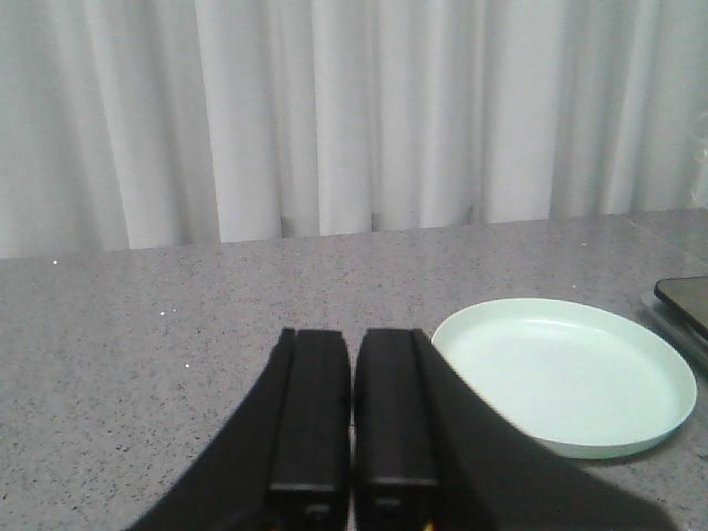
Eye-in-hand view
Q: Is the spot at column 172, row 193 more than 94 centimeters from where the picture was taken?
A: no
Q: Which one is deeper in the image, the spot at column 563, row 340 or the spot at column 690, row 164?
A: spot at column 690, row 164
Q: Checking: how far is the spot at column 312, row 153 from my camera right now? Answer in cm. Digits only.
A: 72
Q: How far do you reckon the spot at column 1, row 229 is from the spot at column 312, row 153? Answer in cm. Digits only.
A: 41
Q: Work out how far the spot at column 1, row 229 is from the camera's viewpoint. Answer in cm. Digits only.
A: 70
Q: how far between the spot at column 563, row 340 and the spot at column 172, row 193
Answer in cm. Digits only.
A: 51
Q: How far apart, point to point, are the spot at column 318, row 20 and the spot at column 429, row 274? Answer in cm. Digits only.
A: 32
